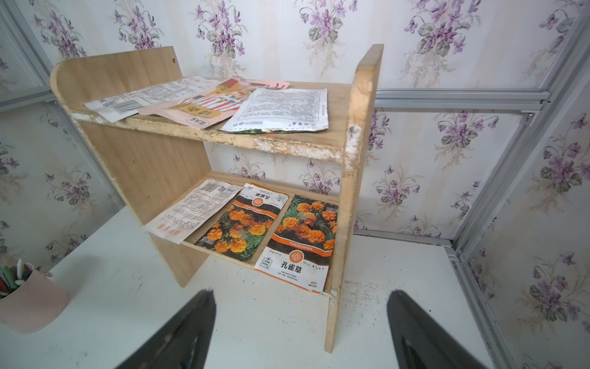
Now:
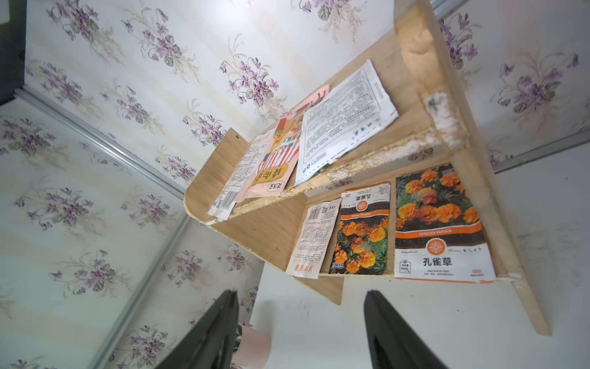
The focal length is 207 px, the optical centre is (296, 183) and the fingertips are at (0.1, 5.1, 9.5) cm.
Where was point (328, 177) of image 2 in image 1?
[254, 142]
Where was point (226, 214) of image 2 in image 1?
[115, 118]
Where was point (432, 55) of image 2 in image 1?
[366, 99]
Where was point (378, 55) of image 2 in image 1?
[333, 91]
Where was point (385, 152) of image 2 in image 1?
[306, 147]
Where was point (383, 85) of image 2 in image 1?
[327, 109]
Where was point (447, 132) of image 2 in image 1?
[349, 157]
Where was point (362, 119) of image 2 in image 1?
[303, 118]
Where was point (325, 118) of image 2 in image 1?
[274, 101]
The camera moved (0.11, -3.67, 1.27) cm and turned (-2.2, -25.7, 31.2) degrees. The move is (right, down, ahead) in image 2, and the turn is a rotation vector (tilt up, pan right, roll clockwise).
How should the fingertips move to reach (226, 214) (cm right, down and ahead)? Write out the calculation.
Match in image 1: (115, 118)
Lens distortion: small, but non-square pixels can throw off triangulation
Estimated depth: about 30.1 cm
Right of the camera: about -10.2 cm
Down from the camera: about 4.2 cm
From the fingertips = (right, down, depth) - fingertips = (-10.2, 4.2, 30.1) - (0.1, 5.1, 9.5) = (-10.3, -0.9, 20.6) cm
Would closing now pinch that exact spot? no
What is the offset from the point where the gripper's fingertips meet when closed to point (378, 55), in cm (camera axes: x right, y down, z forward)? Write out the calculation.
Match in image 1: (333, 91)
Lens distortion: small, but non-square pixels can throw off triangulation
Estimated depth: about 24.8 cm
Right of the camera: about 9.7 cm
Down from the camera: about -14.3 cm
From the fingertips = (right, down, depth) - fingertips = (9.7, -14.3, 24.8) - (0.1, 5.1, 9.5) = (9.6, -19.4, 15.3) cm
Would closing now pinch that exact spot? no
